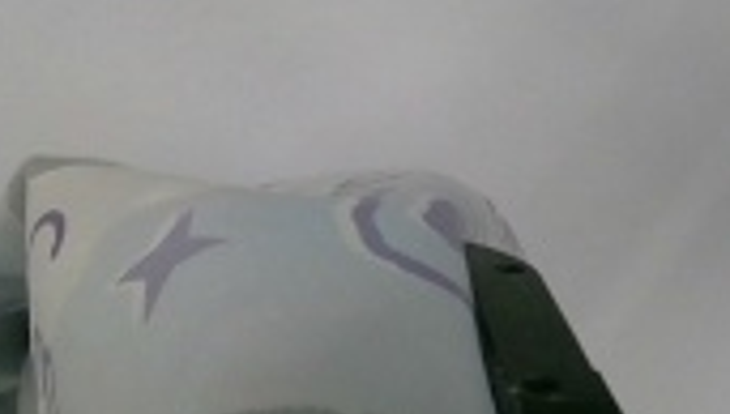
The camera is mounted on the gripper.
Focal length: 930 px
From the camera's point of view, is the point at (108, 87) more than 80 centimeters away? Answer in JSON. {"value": false}
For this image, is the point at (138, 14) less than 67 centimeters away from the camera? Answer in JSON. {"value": true}
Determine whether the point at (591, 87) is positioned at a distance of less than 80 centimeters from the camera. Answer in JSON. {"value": true}
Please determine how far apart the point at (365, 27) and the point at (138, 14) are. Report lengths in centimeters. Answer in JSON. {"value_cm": 8.7}
